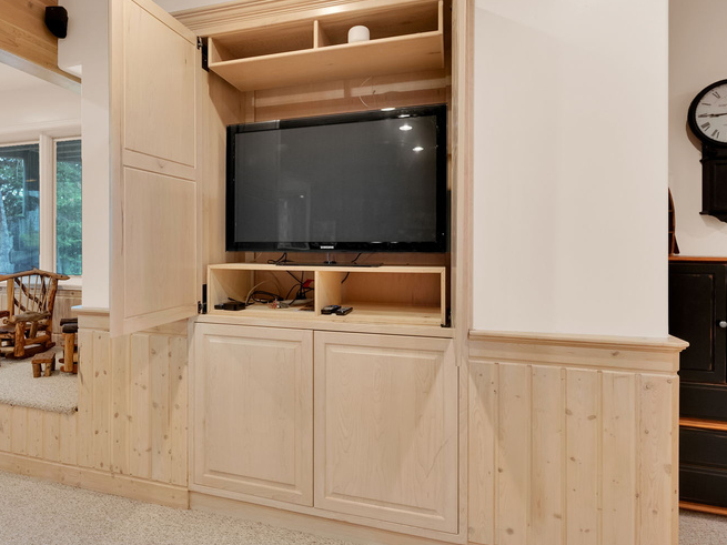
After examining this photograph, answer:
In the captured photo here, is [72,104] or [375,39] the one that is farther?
[72,104]

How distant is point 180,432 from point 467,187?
1.71m

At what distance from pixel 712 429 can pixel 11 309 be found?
4.41 m

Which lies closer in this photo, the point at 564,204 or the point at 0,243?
the point at 564,204

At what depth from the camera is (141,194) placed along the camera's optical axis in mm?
1757

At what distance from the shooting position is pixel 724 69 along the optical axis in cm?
280

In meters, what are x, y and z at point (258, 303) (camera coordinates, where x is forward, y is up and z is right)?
(2.44, -0.16, -0.55)

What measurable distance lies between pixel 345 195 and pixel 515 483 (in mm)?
1330

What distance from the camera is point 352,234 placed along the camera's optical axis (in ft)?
7.22

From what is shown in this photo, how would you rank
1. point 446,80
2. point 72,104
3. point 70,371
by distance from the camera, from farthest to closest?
point 72,104 > point 70,371 > point 446,80

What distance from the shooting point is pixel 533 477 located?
1.95 metres

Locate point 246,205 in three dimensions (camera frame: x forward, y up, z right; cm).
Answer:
(231, 33, -59)

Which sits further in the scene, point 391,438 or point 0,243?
point 0,243

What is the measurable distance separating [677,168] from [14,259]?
5193 millimetres

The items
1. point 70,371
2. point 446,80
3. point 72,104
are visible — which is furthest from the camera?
point 72,104

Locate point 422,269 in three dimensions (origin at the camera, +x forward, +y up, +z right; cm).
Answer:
(200, 2, 22)

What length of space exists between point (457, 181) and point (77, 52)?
7.27ft

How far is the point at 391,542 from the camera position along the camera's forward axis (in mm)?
2092

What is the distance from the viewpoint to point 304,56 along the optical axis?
2.03m

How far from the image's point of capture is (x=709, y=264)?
244cm

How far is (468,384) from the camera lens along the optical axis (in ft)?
6.44

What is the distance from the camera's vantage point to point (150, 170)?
5.91ft

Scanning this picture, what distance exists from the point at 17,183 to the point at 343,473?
4.14 m
